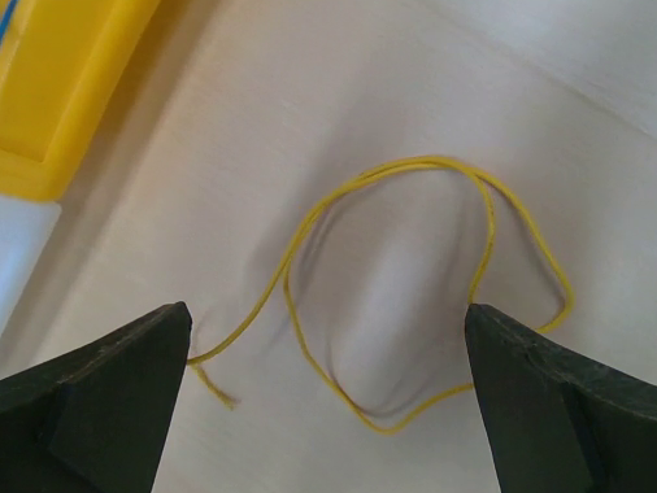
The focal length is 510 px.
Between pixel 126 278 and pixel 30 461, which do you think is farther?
pixel 126 278

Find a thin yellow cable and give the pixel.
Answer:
(421, 162)

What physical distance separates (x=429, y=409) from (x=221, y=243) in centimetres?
9.2

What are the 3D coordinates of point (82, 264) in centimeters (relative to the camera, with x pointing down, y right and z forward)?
(0.7, -9.8, 20.6)

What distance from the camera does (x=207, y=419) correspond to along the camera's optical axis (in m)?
0.202

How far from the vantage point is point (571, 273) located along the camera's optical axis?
0.478 ft

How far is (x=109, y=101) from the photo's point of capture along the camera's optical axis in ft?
0.607

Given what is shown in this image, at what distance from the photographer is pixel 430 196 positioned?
155mm

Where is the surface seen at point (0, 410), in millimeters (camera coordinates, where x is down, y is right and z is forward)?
(24, -48, 75)

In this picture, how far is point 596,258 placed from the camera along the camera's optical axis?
0.468 feet

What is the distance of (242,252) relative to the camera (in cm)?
18.0

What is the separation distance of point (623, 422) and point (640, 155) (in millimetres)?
96

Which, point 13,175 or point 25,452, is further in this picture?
point 13,175

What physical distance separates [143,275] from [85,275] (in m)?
0.029

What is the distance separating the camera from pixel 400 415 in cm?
17.4

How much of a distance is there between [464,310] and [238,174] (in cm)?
8.7

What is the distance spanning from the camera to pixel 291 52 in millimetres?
160

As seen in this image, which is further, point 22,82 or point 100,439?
point 22,82
